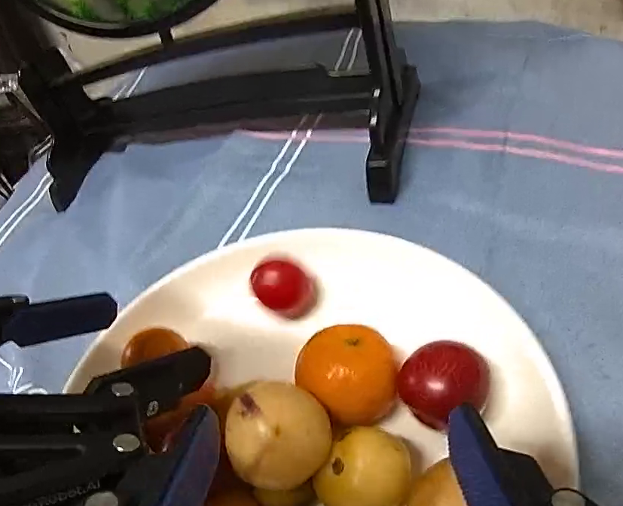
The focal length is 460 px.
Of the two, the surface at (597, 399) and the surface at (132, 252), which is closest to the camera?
The surface at (597, 399), by the look of it.

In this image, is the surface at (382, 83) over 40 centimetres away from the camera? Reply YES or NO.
NO

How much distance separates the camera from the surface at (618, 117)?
Roughly 27.2 centimetres.

